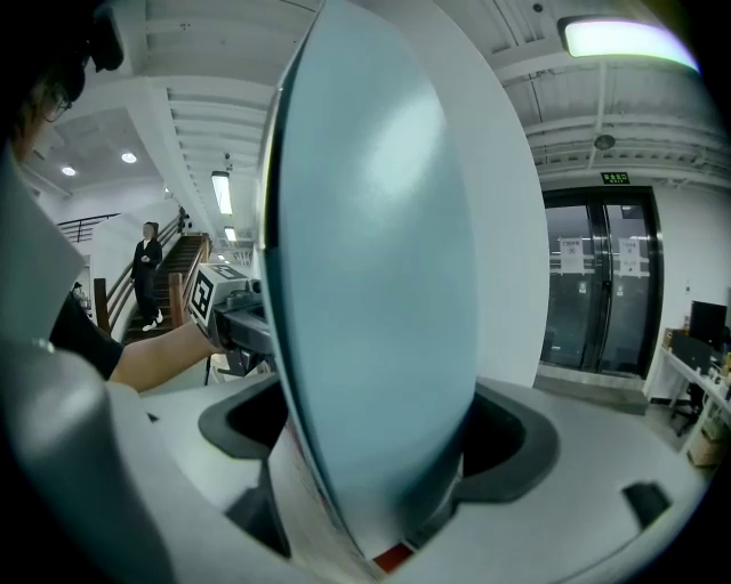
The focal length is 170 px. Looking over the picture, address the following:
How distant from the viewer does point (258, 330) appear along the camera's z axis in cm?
15.3

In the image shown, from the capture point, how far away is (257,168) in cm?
175.8

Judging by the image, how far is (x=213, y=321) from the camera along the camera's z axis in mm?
171

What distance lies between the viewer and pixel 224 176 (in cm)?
132.8

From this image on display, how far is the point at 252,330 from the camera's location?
0.154 metres

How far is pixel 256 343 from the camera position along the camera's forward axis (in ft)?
0.513

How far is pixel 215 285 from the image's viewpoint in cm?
17.3
